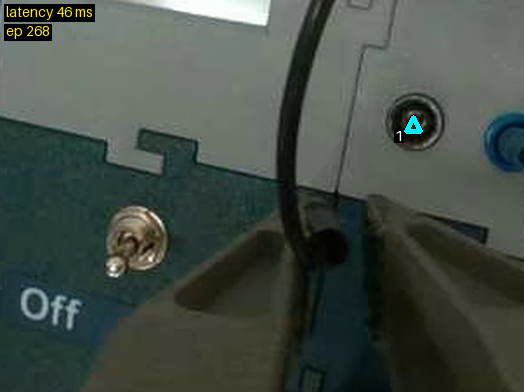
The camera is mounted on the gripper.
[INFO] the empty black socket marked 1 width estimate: 1.3 cm
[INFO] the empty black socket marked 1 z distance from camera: 17.4 cm
